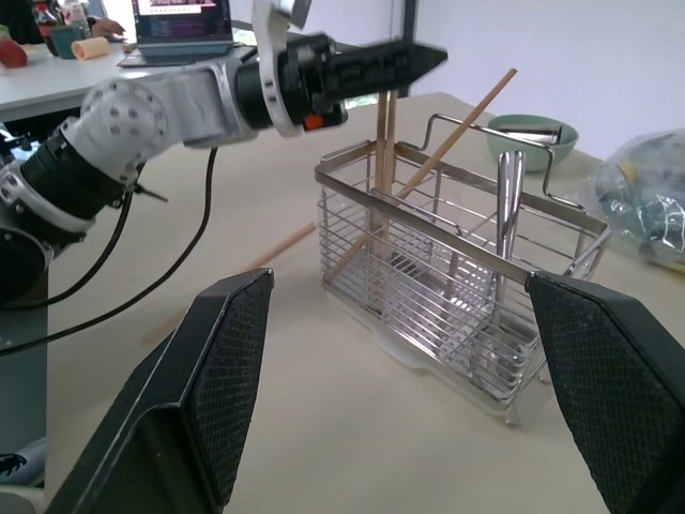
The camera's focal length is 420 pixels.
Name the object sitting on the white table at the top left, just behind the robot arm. It is an open laptop with its screen on.
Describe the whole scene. A metal wire basket holding wooden sticks and shiny metal utensils stands on a beige table, with a green bowl and a clear plastic bag behind it. A robot arm reaches in from the left, and two black gripper fingers show at the bottom of the view. In the background, a laptop and other items sit on a white table.
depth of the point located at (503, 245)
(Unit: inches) about 12.1 inches
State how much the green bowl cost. Can't tell from the photo.
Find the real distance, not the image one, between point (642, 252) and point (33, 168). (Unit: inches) about 21.8 inches
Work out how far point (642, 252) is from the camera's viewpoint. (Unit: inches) about 17.5 inches
